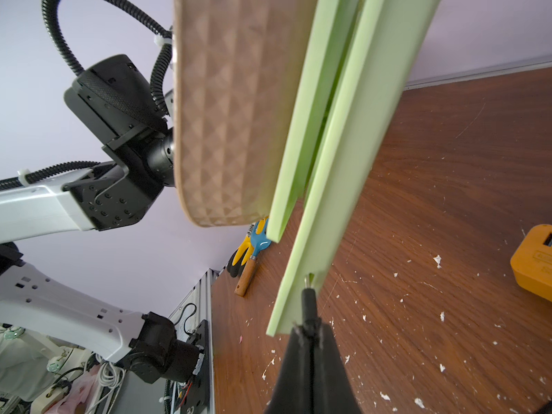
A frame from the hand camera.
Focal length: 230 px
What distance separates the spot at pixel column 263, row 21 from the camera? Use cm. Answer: That's 7.4 centimeters.
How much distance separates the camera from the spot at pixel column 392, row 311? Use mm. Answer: The spot at pixel column 392, row 311 sits about 261 millimeters away.
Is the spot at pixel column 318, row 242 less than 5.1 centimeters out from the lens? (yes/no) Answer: No.
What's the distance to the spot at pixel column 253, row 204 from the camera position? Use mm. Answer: Roughly 110 millimeters from the viewpoint.
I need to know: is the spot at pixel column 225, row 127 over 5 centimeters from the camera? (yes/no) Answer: Yes.
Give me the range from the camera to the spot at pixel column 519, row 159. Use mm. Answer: 242 millimeters, roughly.
